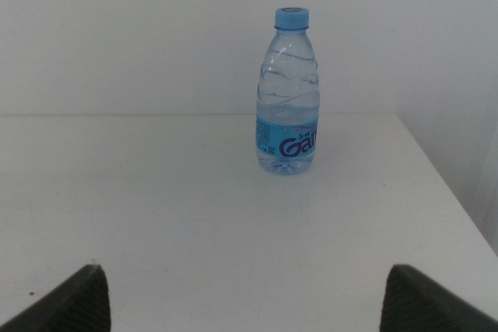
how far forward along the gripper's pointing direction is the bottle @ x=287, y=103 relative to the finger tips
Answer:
Around 34.2 centimeters forward.
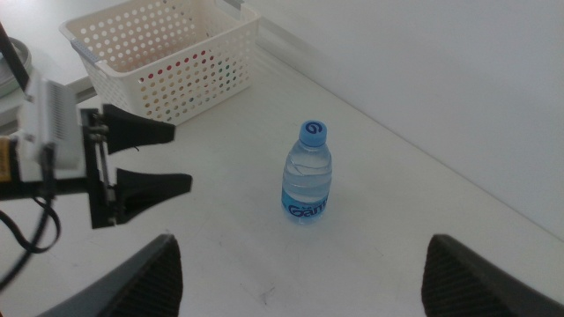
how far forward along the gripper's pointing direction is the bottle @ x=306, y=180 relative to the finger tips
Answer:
Around 35.3 centimeters forward.
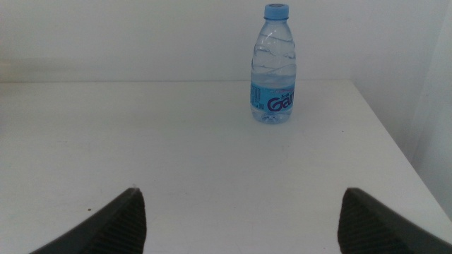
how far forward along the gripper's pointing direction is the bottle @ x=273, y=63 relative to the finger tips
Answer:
Around 34.0 centimeters forward.
